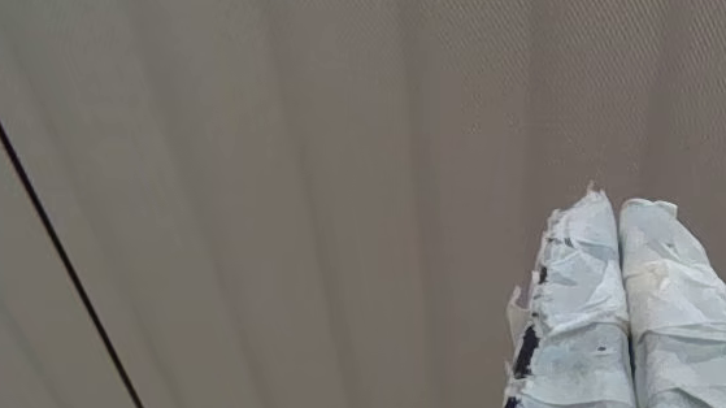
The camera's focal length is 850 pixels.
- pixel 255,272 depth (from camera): 38 centimetres
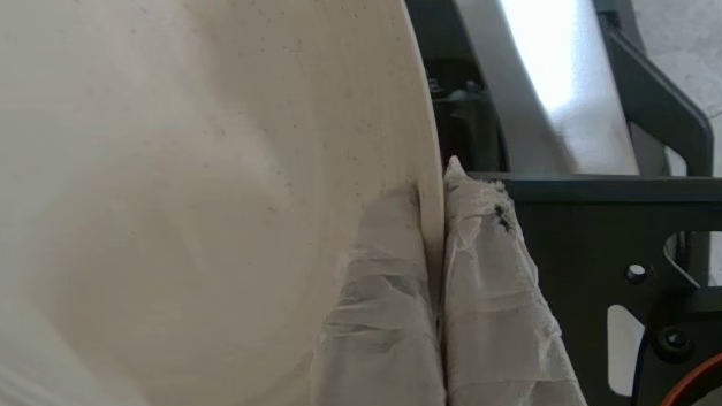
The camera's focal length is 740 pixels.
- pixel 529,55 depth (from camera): 53 centimetres
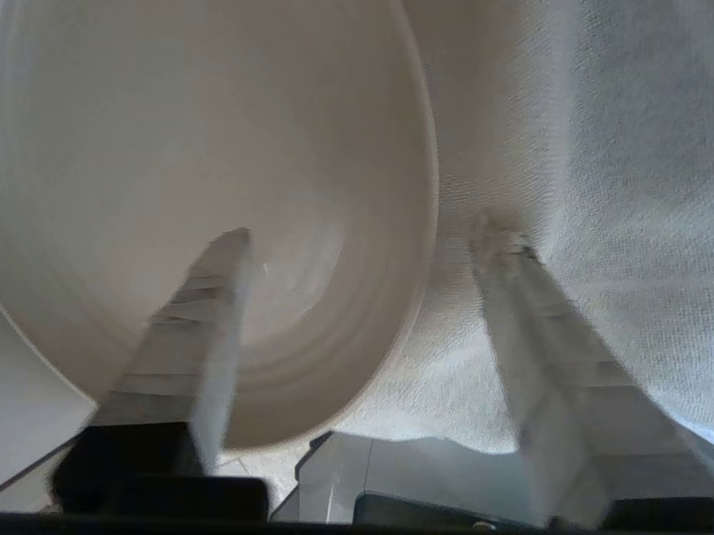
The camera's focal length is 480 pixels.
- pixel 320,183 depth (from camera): 14 centimetres
